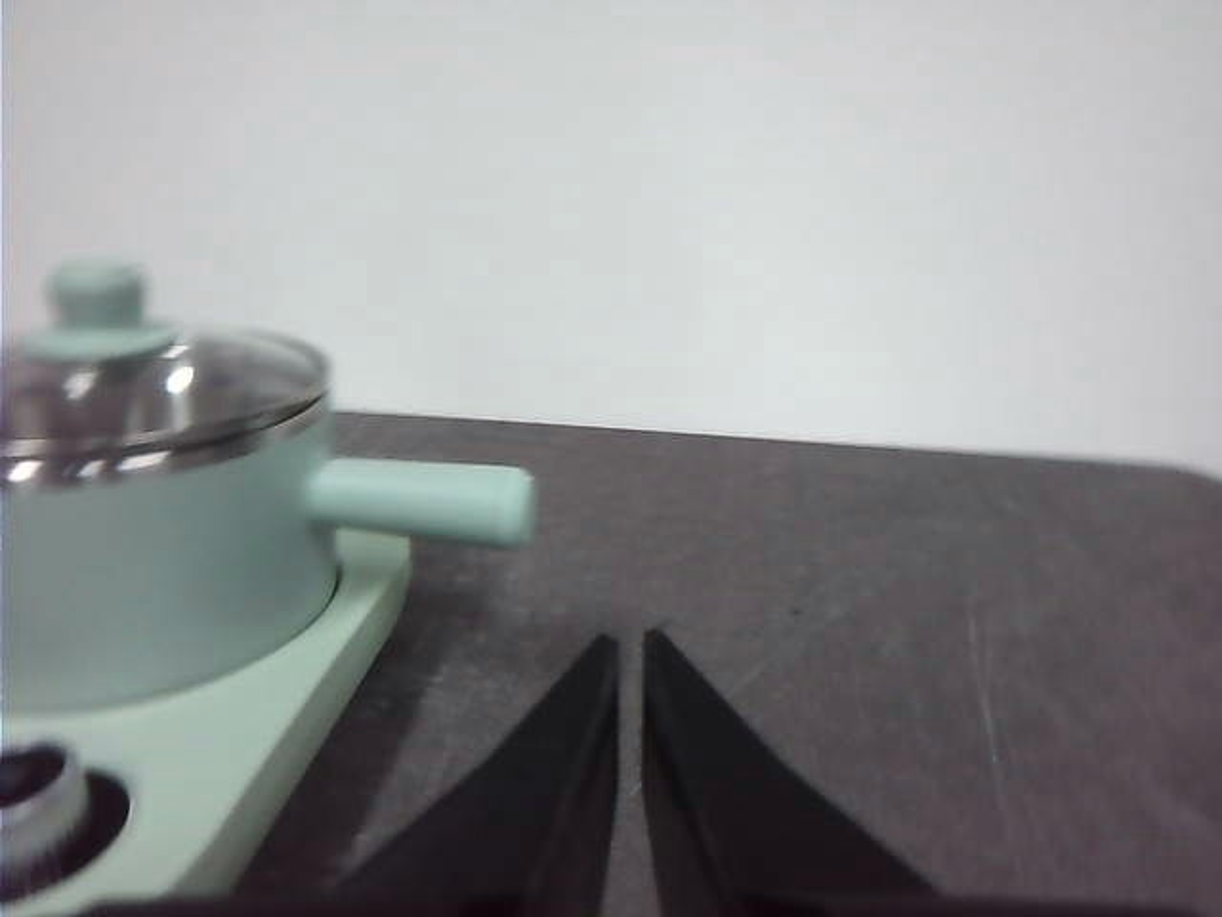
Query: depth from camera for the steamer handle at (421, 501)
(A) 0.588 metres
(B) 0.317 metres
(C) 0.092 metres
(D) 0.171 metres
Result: B
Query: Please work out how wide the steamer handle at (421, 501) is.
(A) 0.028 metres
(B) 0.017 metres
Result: A
